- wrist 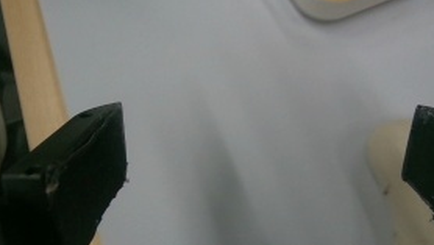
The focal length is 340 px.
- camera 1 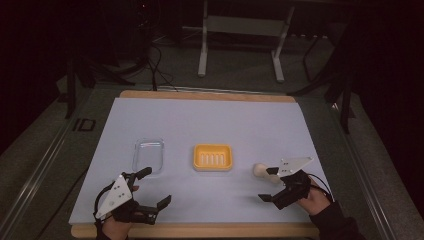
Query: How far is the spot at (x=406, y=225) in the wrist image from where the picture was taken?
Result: 17.1 centimetres.
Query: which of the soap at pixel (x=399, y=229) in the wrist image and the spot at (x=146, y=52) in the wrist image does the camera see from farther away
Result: The spot at (x=146, y=52) in the wrist image is more distant.
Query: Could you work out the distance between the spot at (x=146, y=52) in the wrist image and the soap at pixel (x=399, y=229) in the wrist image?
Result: About 17.8 centimetres.
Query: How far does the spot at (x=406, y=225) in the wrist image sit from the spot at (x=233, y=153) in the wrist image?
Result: My estimate is 9.6 centimetres.
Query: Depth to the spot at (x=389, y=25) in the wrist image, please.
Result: 21.8 centimetres from the camera.
